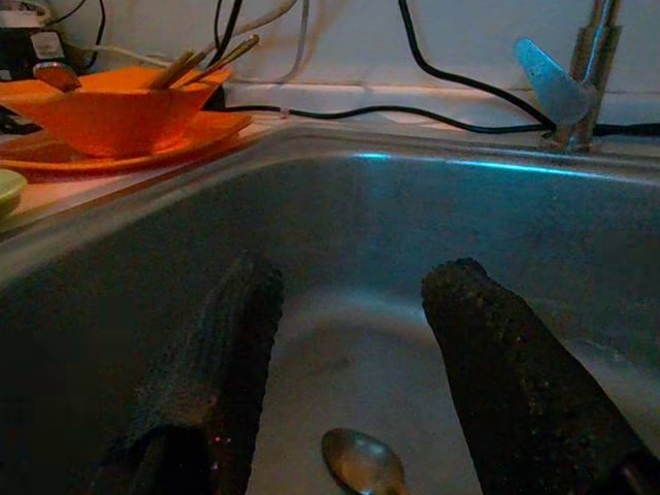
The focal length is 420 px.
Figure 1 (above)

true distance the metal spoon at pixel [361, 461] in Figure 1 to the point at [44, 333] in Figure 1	0.214 meters.
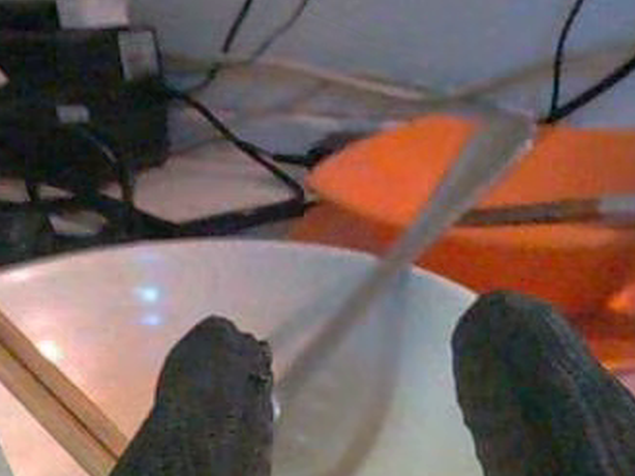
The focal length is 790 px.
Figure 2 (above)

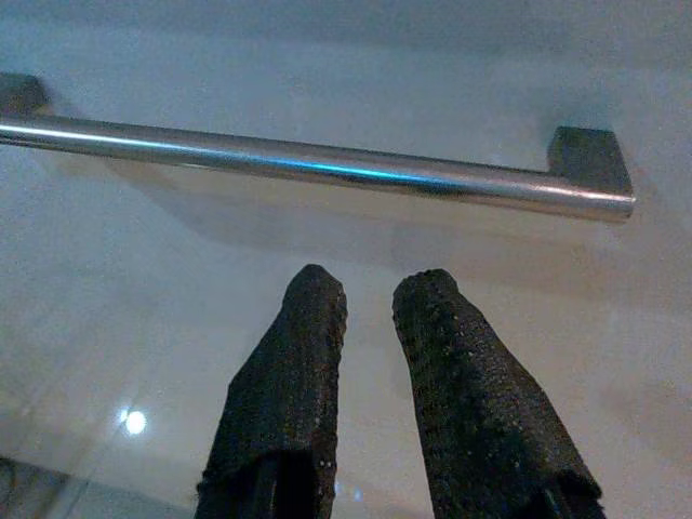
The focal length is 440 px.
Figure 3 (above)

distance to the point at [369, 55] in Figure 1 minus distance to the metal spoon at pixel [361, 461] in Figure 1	0.128 meters.
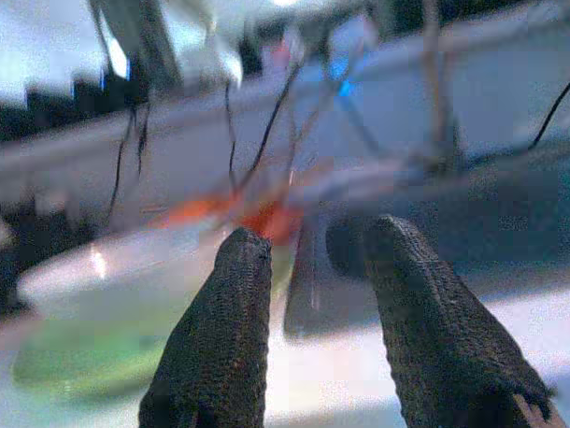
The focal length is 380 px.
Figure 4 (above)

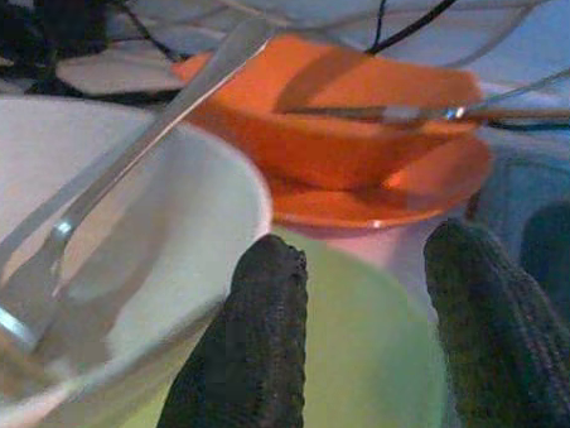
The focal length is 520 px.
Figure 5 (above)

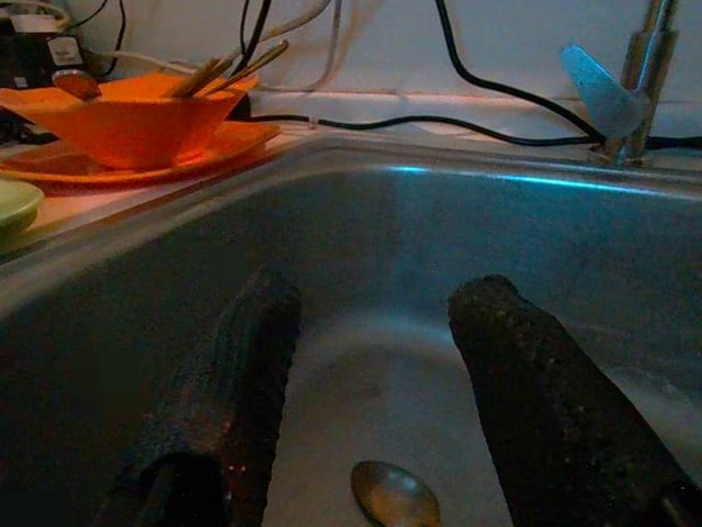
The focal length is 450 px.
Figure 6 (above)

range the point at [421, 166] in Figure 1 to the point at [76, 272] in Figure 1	0.257 meters.
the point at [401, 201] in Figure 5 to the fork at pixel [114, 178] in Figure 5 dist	0.176 meters.
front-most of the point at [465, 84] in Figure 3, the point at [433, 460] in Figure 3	The point at [433, 460] in Figure 3.
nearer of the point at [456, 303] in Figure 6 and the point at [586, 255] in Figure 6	The point at [456, 303] in Figure 6.
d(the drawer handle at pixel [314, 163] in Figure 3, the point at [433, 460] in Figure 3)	0.080 meters.
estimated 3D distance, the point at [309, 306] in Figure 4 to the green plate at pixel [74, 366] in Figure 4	0.165 meters.
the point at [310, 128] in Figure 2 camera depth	0.573 meters.
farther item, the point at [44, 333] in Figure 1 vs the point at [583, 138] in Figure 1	The point at [583, 138] in Figure 1.
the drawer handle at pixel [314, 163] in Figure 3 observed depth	0.121 meters.
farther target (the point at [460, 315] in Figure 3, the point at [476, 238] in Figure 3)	The point at [476, 238] in Figure 3.
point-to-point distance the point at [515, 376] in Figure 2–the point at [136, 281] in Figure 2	0.159 meters.
